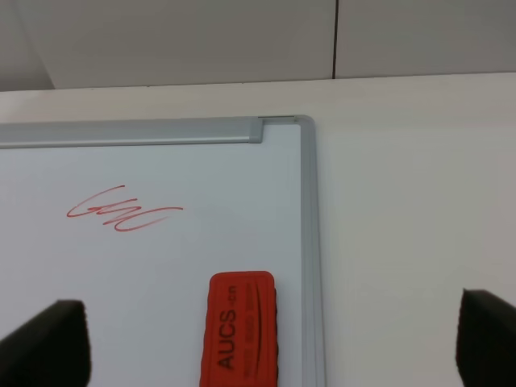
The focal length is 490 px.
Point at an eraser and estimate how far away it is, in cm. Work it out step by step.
Pixel: (237, 330)
Edge pixels: (205, 328), (276, 328)
Size in pixels = 276 - 205 = 71 px
Actual size ≈ 5.5 cm
Depth = focal length * actual size / size in pixels = 490 * 5.5 / 71 = 38.0 cm
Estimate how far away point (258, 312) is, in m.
0.387
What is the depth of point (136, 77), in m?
0.671
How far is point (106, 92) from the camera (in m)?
0.662
